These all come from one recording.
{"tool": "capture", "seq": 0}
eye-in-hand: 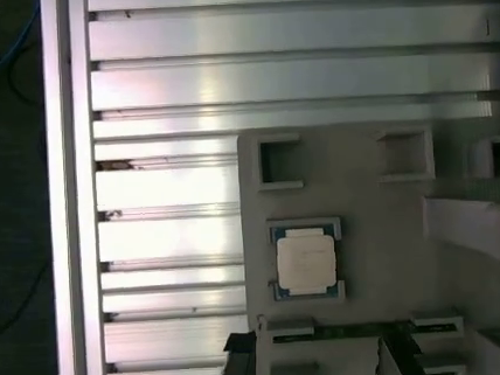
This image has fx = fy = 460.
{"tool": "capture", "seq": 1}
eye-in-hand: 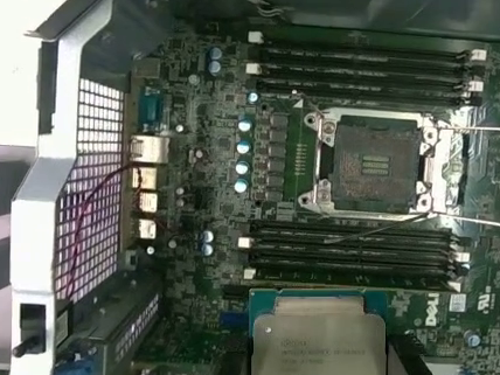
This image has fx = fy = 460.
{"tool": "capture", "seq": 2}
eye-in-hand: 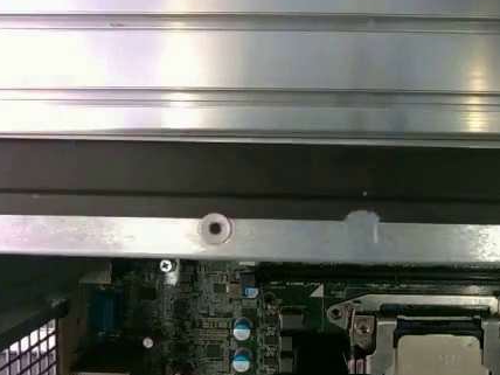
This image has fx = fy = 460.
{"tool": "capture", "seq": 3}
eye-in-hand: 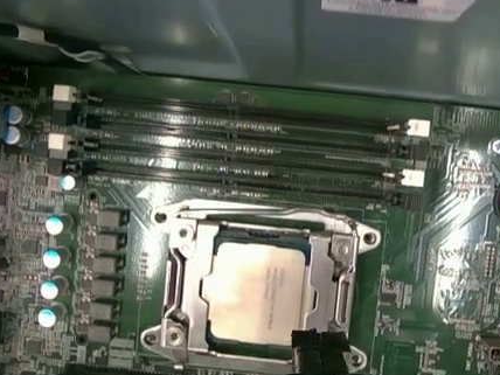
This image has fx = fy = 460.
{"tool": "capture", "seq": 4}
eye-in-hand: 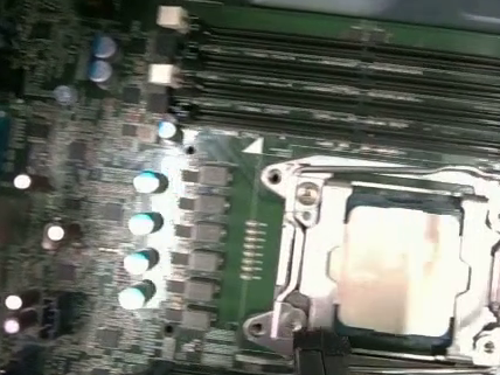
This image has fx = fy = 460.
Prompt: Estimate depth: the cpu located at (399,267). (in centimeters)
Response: 16.0 cm.

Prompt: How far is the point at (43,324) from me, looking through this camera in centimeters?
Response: 17.1 cm.

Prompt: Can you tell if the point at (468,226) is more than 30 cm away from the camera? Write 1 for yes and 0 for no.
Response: 0

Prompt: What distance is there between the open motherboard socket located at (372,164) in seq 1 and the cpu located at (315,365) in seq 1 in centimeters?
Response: 19.7 cm.

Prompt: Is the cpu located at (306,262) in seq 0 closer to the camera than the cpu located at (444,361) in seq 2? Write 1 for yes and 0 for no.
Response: 0

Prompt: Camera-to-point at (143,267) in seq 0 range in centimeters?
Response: 37.5 cm.

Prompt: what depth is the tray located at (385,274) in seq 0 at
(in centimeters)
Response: 35.4 cm.

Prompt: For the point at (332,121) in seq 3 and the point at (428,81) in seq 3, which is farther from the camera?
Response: The point at (332,121) in seq 3.

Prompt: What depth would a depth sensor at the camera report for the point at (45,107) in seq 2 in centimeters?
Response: 25.1 cm.

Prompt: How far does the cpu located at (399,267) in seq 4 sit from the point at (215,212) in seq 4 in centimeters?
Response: 6.8 cm.

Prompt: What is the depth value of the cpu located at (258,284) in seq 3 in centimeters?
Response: 20.5 cm.

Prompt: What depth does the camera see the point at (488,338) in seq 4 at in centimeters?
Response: 15.9 cm.

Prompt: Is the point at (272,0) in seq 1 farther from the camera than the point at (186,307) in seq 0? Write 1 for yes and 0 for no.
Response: 0

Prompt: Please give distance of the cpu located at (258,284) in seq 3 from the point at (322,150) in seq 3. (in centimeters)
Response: 6.6 cm.

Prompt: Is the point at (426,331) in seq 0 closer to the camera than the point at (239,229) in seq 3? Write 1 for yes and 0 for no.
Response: 0

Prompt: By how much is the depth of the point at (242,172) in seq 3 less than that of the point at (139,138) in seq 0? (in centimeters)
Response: 16.3 cm.

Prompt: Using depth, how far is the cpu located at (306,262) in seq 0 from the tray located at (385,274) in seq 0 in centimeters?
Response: 6.6 cm.

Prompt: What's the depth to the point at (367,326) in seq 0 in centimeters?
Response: 35.3 cm.

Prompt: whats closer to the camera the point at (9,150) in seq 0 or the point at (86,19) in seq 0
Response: The point at (86,19) in seq 0.

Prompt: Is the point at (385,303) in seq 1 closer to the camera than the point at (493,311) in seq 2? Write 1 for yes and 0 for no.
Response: 1

